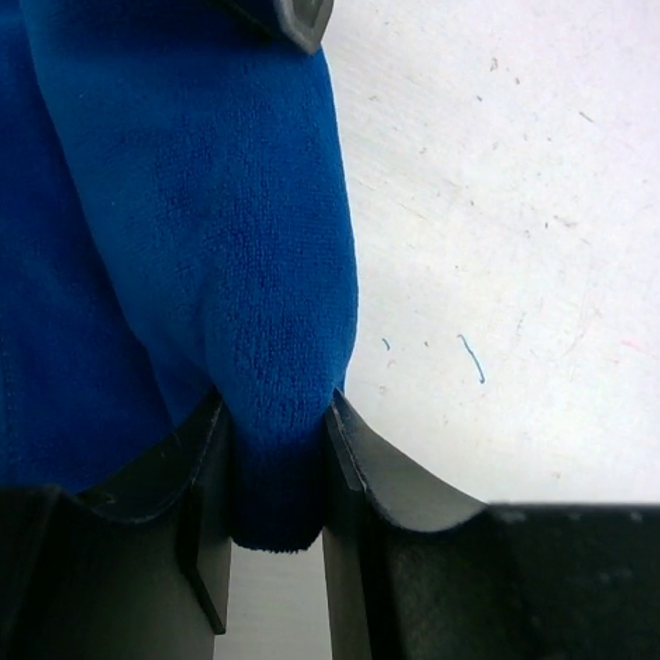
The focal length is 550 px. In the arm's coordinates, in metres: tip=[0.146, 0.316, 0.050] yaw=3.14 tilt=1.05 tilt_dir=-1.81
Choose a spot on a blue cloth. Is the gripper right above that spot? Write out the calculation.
Blue cloth: pixel (133, 191)
Going straight down, the gripper lands at: (231, 399)
Offset right in the image ≈ -0.041 m
Offset up in the image ≈ 0.050 m
Image right, in the arm's axes = (cos(yaw), sin(yaw)) = (cos(3.14), sin(3.14)) = (-1.000, 0.002)
Image up, in the arm's axes = (-sin(yaw), cos(yaw)) = (-0.002, -1.000)
Move = offset right × image right + offset up × image up = -0.041 × (-1.000, 0.002) + 0.050 × (-0.002, -1.000) = (0.041, -0.050) m
Goal = tip + move = (0.146, 0.316) + (0.041, -0.050) = (0.187, 0.266) m
Distance to move = √(0.041² + (-0.050)²) = 0.065 m
Lined up (within 0.02 m)? 0.065 ≥ 0.02, so no
